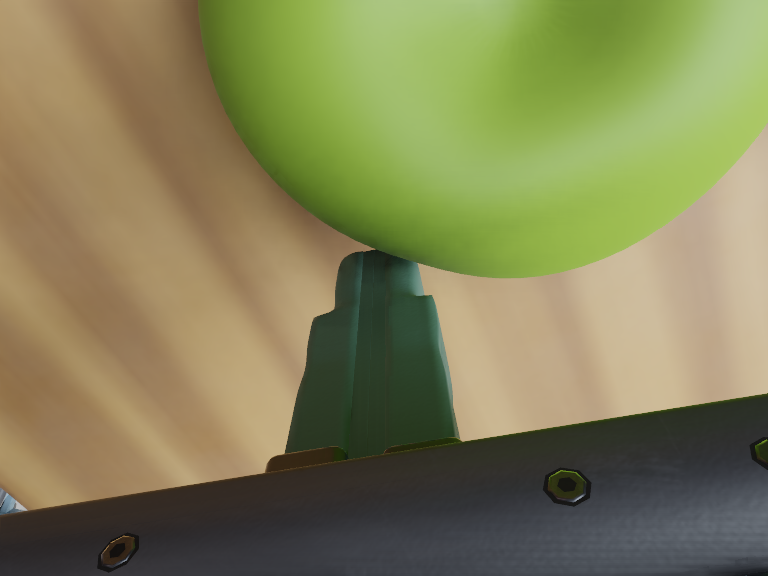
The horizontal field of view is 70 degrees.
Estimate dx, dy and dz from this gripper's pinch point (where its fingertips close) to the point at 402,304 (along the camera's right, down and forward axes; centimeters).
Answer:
(0.4, 0.6, -3.5)

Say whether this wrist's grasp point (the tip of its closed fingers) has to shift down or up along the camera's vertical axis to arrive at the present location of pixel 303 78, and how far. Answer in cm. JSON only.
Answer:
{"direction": "up", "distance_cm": 3.2}

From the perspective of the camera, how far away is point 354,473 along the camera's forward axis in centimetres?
6.5

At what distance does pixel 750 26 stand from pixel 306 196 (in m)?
0.078

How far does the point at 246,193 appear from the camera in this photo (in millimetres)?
174

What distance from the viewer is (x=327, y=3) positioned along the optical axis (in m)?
0.086

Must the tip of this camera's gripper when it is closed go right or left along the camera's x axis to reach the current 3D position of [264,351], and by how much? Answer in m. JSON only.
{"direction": "left", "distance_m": 0.045}

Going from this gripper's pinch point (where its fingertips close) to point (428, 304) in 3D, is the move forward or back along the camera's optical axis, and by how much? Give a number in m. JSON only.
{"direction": "back", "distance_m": 0.036}

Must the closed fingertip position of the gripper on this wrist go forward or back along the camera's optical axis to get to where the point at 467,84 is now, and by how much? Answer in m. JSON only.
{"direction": "back", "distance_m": 0.059}

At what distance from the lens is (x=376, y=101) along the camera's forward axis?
91mm

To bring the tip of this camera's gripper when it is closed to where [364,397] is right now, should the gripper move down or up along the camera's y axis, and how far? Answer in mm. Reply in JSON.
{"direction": "down", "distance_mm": 22}

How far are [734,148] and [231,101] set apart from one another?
0.092m

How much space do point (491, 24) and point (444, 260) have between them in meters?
0.046

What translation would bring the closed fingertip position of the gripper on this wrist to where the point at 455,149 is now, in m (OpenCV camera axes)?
(0.012, -0.021, -0.059)

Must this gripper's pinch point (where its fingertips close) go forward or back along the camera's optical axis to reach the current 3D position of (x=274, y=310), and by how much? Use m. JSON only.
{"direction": "forward", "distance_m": 0.044}

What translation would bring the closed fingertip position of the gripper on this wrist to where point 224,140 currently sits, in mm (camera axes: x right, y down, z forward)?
(-48, -42, 13)

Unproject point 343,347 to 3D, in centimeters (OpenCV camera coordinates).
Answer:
(-0.8, 1.2, 10.9)

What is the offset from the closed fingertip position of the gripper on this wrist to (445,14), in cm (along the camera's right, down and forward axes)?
(1.1, -4.4, -6.1)

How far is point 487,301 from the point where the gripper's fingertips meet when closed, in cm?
5.6

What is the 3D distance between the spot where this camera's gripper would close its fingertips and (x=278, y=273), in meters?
0.051
